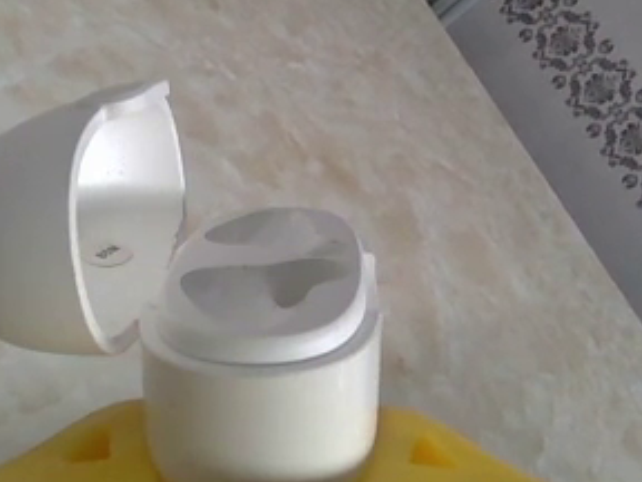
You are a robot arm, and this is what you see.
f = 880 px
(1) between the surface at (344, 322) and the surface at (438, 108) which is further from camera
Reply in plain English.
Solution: Of the two, the surface at (344, 322) and the surface at (438, 108), the farther is the surface at (438, 108).
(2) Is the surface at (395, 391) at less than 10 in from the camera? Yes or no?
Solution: no
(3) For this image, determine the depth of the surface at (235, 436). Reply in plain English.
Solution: The camera sees the surface at (235, 436) at a depth of 2.8 in.
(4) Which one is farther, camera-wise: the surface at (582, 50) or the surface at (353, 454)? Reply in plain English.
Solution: For the surface at (582, 50) versus the surface at (353, 454), the deeper object is the surface at (582, 50).
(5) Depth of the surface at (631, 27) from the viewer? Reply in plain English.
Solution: The camera's distance to the surface at (631, 27) comes out to 33.3 in.
